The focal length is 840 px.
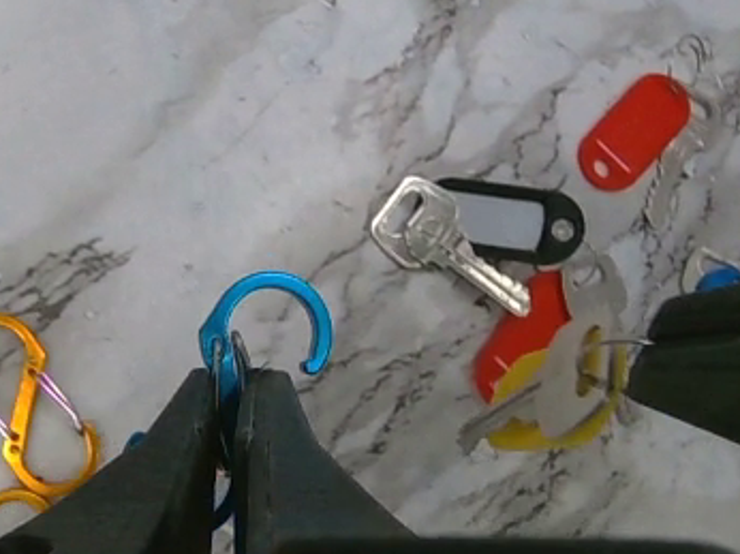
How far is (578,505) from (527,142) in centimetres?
11.3

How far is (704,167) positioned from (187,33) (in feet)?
0.581

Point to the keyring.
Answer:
(272, 324)

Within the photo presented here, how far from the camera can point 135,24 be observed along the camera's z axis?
238 millimetres

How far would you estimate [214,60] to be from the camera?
244 millimetres

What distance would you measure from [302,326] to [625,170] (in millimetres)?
120

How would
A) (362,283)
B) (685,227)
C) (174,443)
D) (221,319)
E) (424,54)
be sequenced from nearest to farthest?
(174,443) → (221,319) → (362,283) → (424,54) → (685,227)

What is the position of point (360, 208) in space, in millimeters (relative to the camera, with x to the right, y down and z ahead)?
(-3, -20, 251)

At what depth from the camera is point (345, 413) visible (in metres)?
0.238

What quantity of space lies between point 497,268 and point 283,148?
73 millimetres

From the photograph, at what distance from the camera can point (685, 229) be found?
0.945 feet

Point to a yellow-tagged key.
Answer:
(550, 398)

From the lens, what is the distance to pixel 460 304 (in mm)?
256

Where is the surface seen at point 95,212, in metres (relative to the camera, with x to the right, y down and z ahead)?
(-0.076, -0.018, 0.225)

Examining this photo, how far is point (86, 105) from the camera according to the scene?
0.229 m

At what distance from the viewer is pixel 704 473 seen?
27.4 centimetres

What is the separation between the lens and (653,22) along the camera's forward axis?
29.9cm

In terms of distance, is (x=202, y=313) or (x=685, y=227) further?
(x=685, y=227)

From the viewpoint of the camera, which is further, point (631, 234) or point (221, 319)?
point (631, 234)
